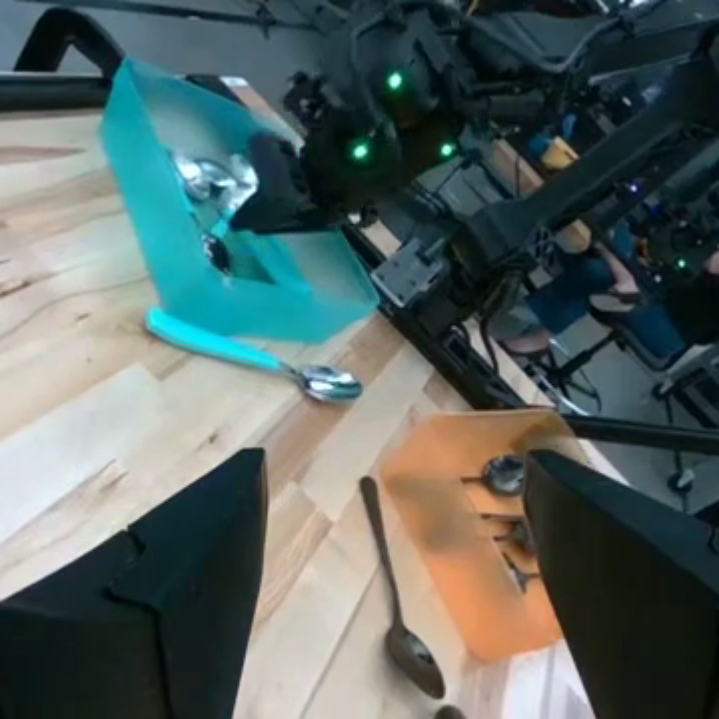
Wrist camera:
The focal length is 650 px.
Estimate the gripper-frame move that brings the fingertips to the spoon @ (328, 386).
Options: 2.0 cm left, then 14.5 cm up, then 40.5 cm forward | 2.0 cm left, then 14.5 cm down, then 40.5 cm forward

2.0 cm left, then 14.5 cm down, then 40.5 cm forward

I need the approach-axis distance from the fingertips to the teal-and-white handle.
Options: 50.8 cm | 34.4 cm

34.4 cm

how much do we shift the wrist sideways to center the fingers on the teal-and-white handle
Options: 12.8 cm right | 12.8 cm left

12.8 cm left

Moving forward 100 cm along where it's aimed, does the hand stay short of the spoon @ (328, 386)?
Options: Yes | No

No

